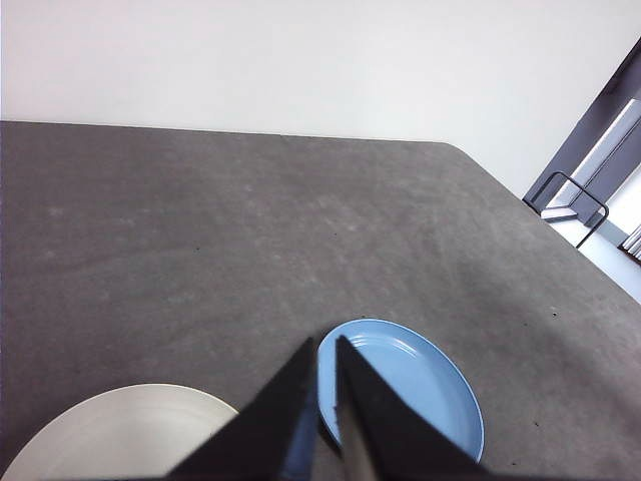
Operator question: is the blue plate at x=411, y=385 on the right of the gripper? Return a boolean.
True
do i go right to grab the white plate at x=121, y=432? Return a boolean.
False
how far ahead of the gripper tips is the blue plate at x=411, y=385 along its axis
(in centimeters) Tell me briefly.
33.7 cm in the pointing direction.
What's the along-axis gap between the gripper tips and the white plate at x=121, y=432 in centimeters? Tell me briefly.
Around 19.7 cm forward.
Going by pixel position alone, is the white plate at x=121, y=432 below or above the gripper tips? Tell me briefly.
The white plate at x=121, y=432 appears below the gripper tips in the photo.
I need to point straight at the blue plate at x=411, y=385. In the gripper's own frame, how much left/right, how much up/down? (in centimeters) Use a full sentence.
It's 9.6 cm right and 27.5 cm down in the gripper's frame.
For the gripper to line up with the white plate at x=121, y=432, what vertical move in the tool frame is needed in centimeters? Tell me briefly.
Go 21.3 cm down.
